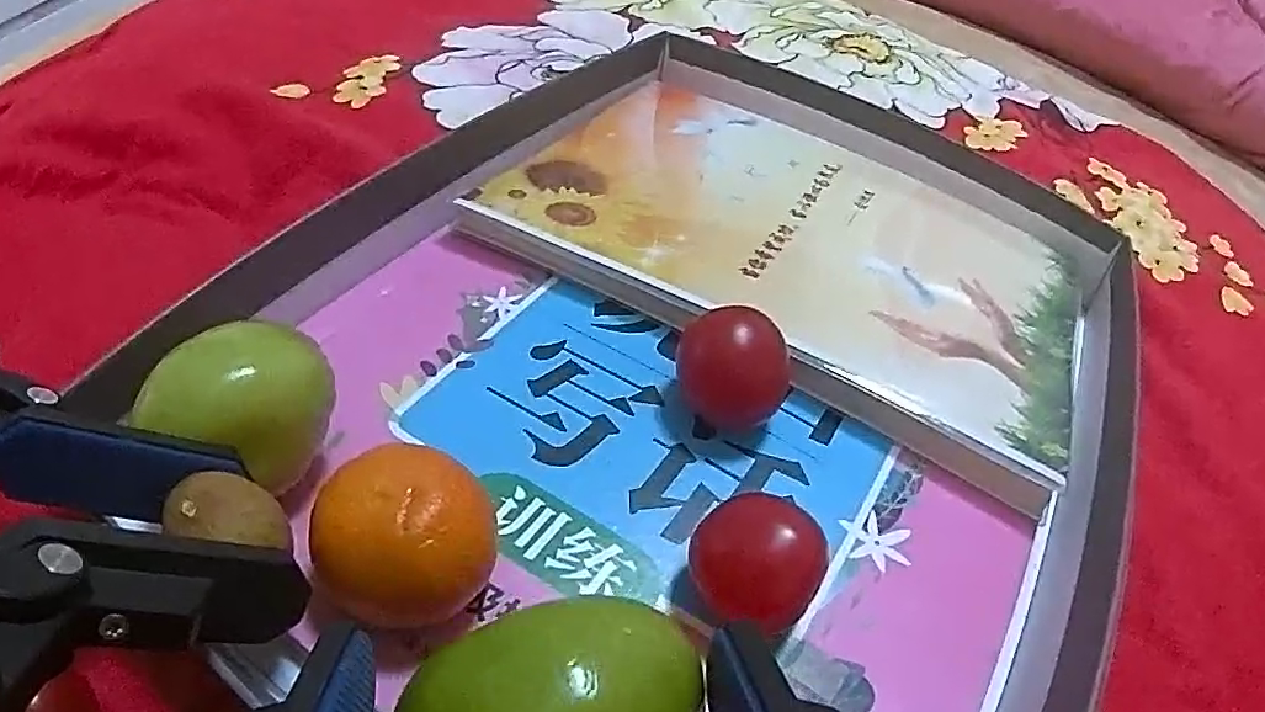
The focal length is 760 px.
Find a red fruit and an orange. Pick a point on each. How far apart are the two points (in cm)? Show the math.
Red fruit: pixel (760, 557), depth: about 14.5 cm
Orange: pixel (404, 529), depth: about 13.8 cm
Difference in the image plane: about 6.9 cm
Depth difference = 14.5 - 13.8 = 0.7 cm
Straight-line distance = sqrt(difference in the image plane^2 + depth difference^2) = sqrt(6.9^2 + 0.7^2) = 6.9 cm
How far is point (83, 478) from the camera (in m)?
0.126
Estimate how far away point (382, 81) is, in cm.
30.5
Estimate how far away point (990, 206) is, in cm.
25.6
